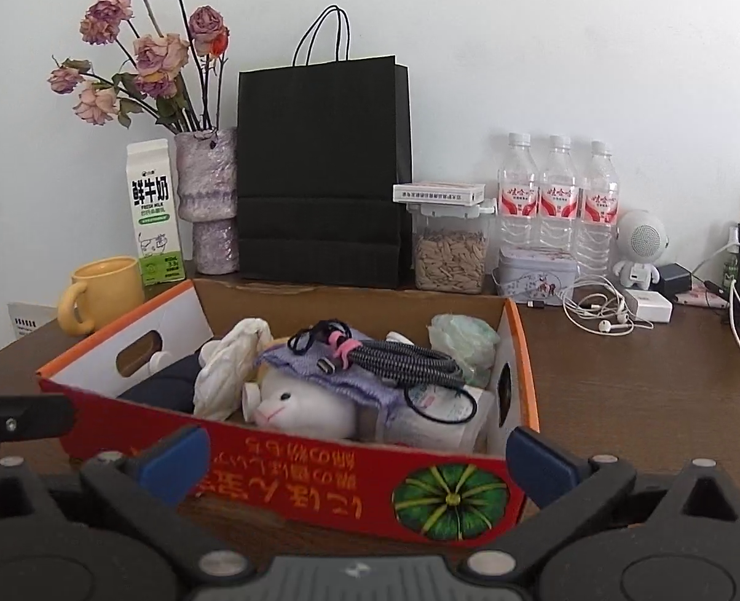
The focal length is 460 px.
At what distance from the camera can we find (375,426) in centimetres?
26.6

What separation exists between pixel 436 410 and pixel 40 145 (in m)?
1.136

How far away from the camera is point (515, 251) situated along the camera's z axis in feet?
1.973

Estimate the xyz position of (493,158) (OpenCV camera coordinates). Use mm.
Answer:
(186, -215, 653)

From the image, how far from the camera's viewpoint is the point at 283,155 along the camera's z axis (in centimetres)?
62.8

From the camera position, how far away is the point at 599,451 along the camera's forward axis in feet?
0.958

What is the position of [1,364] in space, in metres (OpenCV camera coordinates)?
(-0.443, 0.071, 0.414)

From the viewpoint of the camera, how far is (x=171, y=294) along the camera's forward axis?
1.377 feet

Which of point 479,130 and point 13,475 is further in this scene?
point 479,130

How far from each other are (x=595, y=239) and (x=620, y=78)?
0.258 meters

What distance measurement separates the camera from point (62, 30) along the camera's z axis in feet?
2.485

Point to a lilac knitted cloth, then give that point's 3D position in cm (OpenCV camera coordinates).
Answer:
(335, 380), at (-2.0, 4.6, 26.1)

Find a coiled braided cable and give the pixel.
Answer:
[401, 361]

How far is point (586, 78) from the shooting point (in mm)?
573

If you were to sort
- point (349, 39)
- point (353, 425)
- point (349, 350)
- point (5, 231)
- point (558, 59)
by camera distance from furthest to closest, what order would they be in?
point (5, 231), point (349, 39), point (558, 59), point (349, 350), point (353, 425)

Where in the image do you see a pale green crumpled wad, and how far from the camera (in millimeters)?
(463, 339), 352 millimeters

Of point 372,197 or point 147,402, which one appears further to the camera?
point 372,197

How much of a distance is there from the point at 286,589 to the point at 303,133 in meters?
0.631

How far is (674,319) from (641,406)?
0.868 ft

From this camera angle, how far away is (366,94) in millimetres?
566
